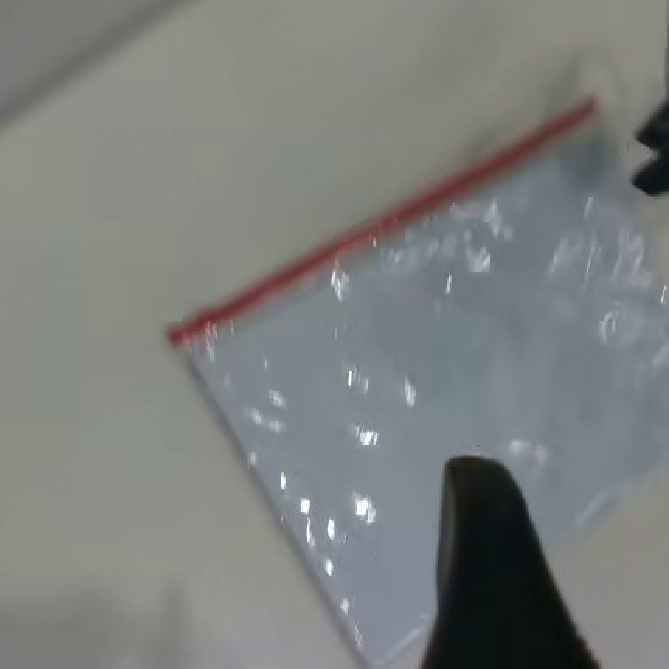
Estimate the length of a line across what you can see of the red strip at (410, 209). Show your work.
Real size ~ 32.5 cm
Edges: (170, 340), (597, 109)
Size in pixels = sqrt((597 - 170)**2 + (340 - 109)**2) = 485 px
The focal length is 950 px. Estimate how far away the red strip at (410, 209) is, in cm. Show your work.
Depth = focal length * real size / size in pixels = 950 * 32.5 / 485 = 63.7 cm
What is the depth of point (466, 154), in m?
0.646
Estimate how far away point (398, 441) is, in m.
0.607
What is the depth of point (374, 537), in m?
0.587
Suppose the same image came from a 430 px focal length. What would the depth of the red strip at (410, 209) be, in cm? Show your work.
Depth = focal length * real size / size in pixels = 430 * 32.5 / 485 = 28.8 cm
